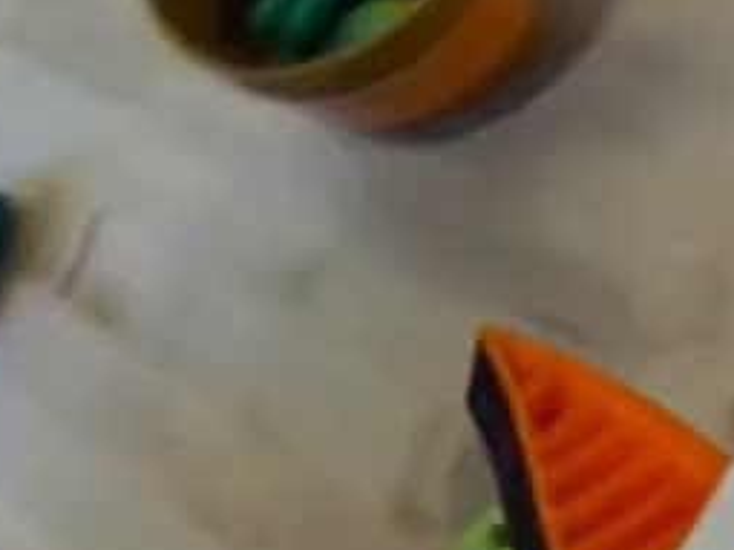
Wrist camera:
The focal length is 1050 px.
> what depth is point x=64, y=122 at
0.506 meters
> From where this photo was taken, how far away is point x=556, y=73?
0.409 meters
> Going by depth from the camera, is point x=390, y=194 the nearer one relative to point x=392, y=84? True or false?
False
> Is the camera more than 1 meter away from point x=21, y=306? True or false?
False
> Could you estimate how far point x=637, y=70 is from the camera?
0.397 meters
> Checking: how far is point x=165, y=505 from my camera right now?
0.441 meters
